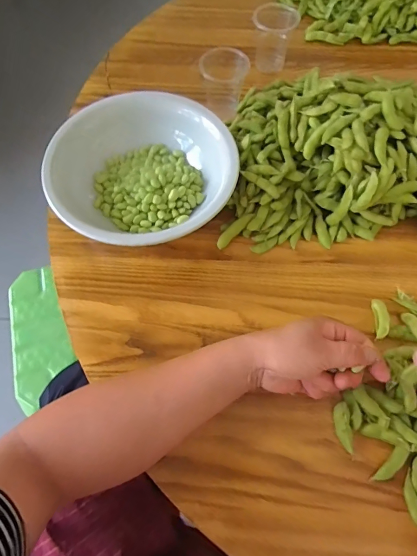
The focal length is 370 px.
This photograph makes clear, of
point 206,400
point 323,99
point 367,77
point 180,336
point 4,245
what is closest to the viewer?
point 206,400

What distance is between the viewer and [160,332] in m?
0.416

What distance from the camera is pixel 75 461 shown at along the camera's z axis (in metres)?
0.300

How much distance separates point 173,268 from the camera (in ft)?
1.478

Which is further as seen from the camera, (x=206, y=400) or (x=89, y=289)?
(x=89, y=289)

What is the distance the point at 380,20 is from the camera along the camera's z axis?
2.023 feet

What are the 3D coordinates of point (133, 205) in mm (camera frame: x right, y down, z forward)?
(-91, -89, 456)

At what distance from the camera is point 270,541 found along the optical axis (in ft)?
1.091

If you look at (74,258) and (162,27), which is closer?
(74,258)

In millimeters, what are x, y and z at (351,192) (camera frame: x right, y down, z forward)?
(164, -98, 427)

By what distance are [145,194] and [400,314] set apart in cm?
32.6

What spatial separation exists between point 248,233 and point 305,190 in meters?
0.089

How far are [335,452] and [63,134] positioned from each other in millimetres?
461

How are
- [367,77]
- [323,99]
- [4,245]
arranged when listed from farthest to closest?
[4,245] > [367,77] > [323,99]

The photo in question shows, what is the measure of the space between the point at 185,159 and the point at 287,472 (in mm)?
391

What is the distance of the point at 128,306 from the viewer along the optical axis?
42.6 cm

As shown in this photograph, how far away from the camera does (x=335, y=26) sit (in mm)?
638

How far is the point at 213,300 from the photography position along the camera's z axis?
43.3 centimetres

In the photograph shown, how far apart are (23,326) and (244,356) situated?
0.511 metres

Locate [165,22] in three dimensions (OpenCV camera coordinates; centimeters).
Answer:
(-7.3, -43.8, 63.7)

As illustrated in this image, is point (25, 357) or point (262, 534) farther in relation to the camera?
point (25, 357)

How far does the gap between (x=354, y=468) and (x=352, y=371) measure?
100mm

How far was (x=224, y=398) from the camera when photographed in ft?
1.119
